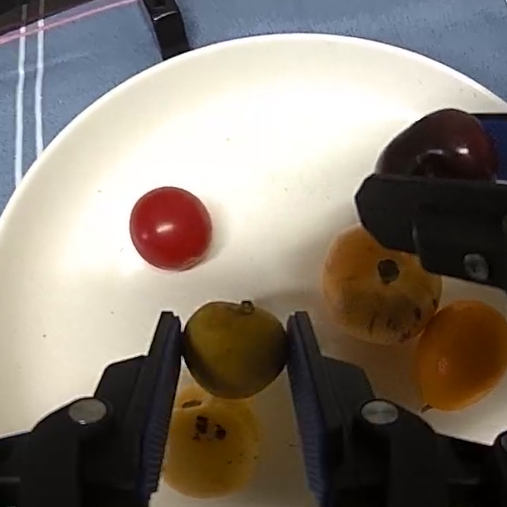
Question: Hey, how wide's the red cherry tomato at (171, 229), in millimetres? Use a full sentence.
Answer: From the image, the width of the red cherry tomato at (171, 229) is estimated at 31 mm.

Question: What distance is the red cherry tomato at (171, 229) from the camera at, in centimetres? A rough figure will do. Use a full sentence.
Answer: The red cherry tomato at (171, 229) appears at a camera distance of 17 cm.

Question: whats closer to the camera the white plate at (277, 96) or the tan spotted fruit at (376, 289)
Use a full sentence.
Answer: Out of the white plate at (277, 96) and the tan spotted fruit at (376, 289), closest to the camera is the tan spotted fruit.

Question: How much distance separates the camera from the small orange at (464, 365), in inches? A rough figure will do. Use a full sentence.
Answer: The camera sees the small orange at (464, 365) at a depth of 5 in.

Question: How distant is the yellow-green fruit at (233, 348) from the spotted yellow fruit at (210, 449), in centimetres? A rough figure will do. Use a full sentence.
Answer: A string stretched from the spotted yellow fruit at (210, 449) to the yellow-green fruit at (233, 348) would measure 4 cm.

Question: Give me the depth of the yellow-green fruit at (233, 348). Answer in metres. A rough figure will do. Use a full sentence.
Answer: Measured from the camera, the yellow-green fruit at (233, 348) is 0.11 m away.

